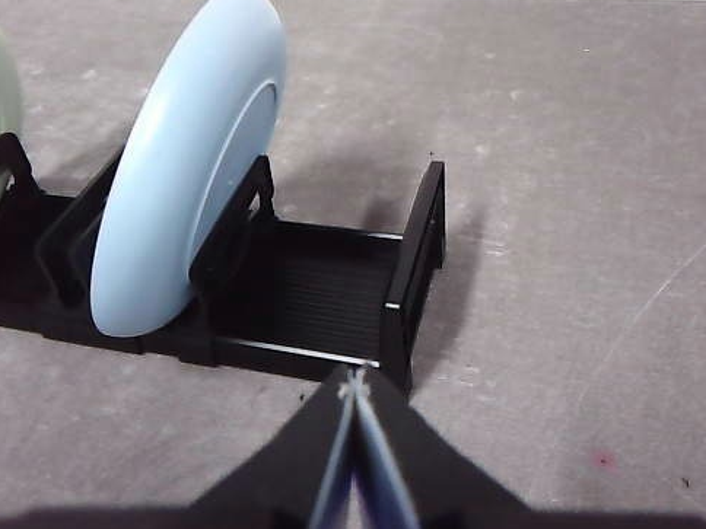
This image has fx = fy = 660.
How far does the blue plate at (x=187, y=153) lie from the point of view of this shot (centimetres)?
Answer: 27.5
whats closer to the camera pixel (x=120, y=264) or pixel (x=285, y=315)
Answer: pixel (x=120, y=264)
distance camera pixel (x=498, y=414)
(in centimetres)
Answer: 34.9
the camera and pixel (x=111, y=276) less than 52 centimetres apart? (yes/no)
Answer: yes
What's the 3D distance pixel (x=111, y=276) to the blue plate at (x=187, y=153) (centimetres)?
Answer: 6.4
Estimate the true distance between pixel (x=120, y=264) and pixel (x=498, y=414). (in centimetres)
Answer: 20.5
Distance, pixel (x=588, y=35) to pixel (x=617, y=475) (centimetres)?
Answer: 45.5
